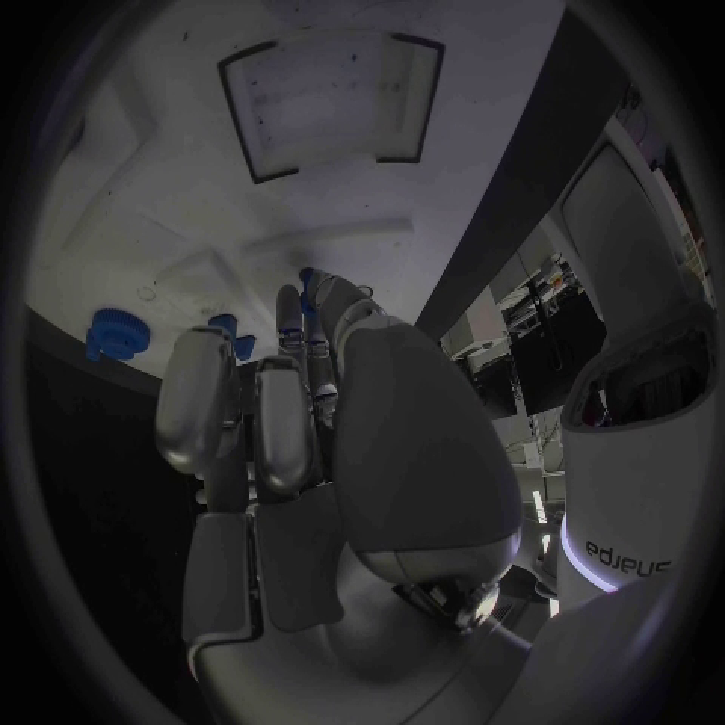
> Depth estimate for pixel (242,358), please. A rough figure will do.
roughly 18 centimetres
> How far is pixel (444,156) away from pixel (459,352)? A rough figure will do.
roughly 162 centimetres
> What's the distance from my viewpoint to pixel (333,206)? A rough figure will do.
roughly 10 centimetres
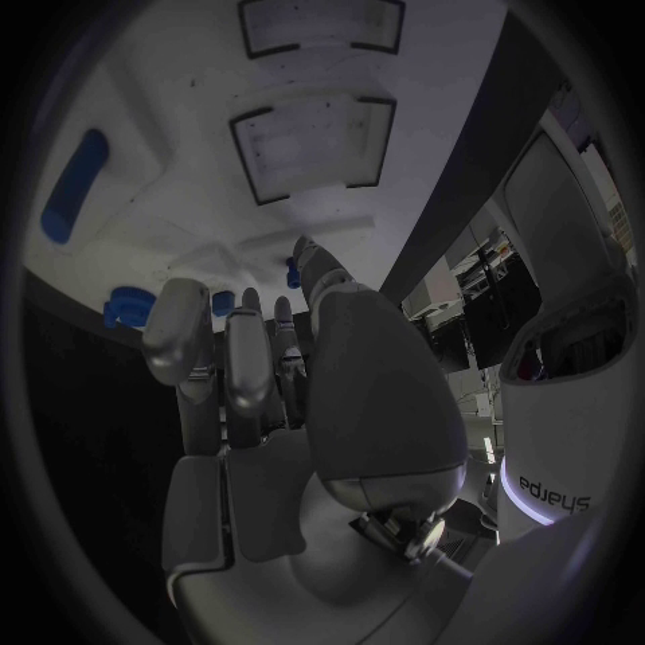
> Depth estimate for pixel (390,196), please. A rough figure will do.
roughly 12 centimetres
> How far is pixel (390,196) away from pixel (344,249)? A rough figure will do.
roughly 5 centimetres
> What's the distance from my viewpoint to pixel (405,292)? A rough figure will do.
roughly 32 centimetres
